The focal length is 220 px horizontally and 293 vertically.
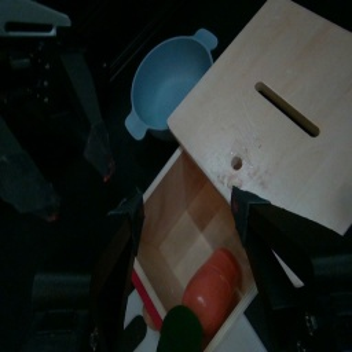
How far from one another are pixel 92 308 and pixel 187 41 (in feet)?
1.00

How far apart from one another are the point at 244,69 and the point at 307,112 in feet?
0.20

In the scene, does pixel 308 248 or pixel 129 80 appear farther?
pixel 129 80

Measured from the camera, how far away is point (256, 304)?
0.23 m

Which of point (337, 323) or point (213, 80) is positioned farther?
point (213, 80)

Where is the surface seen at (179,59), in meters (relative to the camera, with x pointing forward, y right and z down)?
(0.338, 0.006, -0.138)

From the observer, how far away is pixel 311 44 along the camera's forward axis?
0.615 ft

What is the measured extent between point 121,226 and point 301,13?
0.719 feet

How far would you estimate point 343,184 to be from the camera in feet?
0.49

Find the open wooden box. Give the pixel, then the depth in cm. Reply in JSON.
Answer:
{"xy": [208, 248], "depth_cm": 26.4}

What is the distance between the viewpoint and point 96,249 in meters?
0.08

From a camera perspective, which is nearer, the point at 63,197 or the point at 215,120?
the point at 215,120

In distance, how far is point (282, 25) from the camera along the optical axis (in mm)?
203

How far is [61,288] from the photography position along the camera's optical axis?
71mm

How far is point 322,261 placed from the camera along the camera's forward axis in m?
0.07

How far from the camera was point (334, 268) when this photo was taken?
71mm

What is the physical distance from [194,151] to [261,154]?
0.06m

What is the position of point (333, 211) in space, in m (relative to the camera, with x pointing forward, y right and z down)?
(0.146, 0.108, 0.017)
